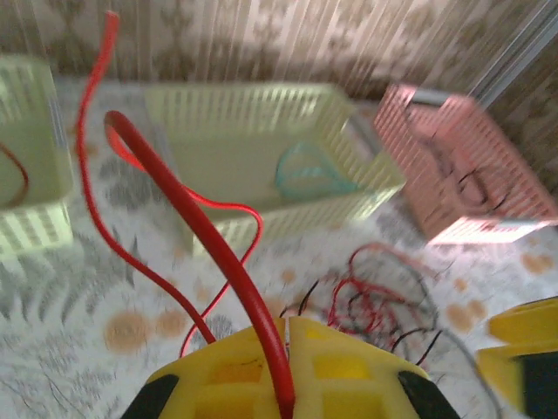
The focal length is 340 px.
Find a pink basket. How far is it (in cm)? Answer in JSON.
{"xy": [472, 191], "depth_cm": 62.5}
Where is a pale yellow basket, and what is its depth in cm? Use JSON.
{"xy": [36, 224], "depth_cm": 30.1}
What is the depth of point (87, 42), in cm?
48.3
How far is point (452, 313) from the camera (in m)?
0.451
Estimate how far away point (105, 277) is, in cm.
34.6
